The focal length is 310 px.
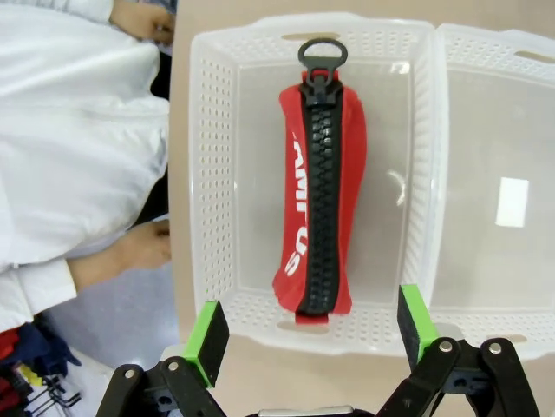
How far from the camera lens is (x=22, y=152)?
245 millimetres

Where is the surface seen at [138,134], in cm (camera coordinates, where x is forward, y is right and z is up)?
(37.6, -18.4, 10.4)

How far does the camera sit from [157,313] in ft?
5.33

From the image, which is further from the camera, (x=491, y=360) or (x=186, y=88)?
(x=186, y=88)

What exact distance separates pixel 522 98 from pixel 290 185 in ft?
0.86

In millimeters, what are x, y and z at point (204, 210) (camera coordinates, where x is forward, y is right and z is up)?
(296, -71, 3)

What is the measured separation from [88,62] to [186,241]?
25.9cm

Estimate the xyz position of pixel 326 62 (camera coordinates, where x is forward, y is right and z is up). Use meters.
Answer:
(0.228, 0.038, 0.119)

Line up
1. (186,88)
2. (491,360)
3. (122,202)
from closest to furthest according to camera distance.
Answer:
1. (491,360)
2. (186,88)
3. (122,202)

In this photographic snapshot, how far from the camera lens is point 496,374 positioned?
71 mm

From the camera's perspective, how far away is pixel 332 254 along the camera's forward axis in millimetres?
229

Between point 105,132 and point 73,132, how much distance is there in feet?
0.15

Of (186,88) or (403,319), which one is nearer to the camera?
(403,319)

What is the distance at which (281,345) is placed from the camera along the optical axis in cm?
28.3

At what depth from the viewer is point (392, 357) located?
1.096 ft

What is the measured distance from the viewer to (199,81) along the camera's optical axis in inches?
10.48

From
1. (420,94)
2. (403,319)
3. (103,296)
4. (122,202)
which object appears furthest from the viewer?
(103,296)

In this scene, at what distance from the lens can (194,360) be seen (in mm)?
104

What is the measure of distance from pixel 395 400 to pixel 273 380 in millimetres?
362

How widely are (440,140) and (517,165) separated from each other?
0.424 ft

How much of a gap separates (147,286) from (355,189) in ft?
5.23

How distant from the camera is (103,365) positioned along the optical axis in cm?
193.9

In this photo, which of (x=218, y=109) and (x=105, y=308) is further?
(x=105, y=308)
